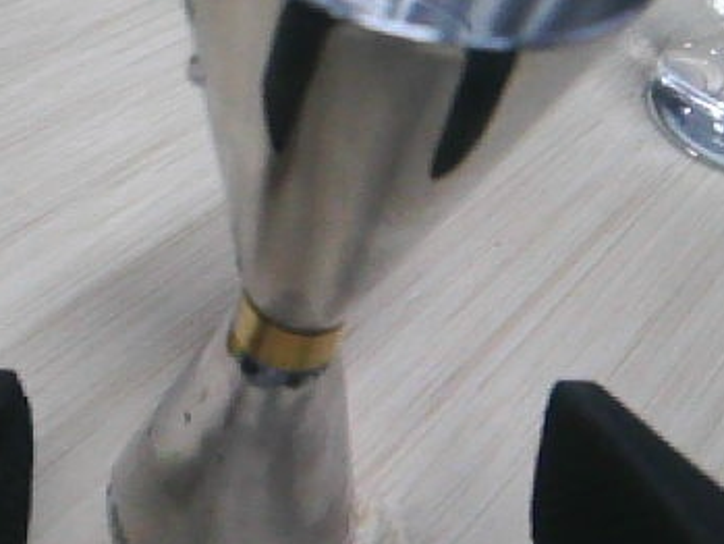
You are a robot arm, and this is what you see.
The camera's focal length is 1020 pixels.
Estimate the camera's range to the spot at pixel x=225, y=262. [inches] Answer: about 8.2 in
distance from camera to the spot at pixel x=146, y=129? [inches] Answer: about 8.9 in
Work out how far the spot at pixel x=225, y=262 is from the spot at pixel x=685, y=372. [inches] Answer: about 3.8 in
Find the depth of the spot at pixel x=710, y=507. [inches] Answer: about 3.6 in
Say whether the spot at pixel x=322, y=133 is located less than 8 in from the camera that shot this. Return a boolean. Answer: true
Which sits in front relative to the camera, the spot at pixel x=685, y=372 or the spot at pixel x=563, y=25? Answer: the spot at pixel x=563, y=25
